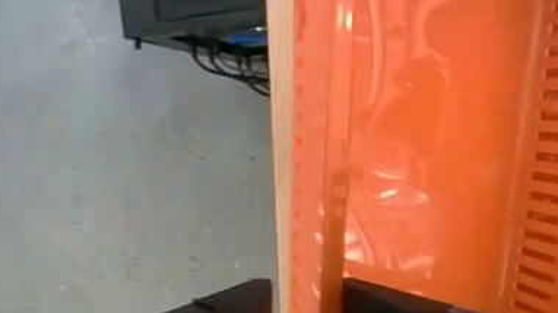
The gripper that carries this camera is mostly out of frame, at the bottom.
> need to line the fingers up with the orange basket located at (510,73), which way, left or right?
right
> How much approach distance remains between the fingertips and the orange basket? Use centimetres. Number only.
10.7
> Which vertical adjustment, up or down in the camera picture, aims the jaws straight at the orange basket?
up
